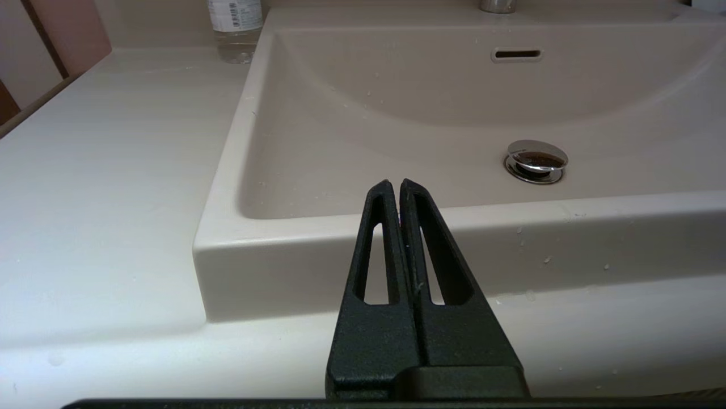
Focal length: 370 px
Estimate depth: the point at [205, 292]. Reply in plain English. I'd say 186 millimeters.
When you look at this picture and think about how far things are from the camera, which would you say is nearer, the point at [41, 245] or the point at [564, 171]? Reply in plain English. The point at [41, 245] is nearer the lens.
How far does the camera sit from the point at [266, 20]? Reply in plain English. Roughly 463 millimeters.
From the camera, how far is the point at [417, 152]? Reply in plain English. I'd estimate 450 millimeters.
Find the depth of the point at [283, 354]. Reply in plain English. The camera is 187 millimeters from the point at [283, 354].
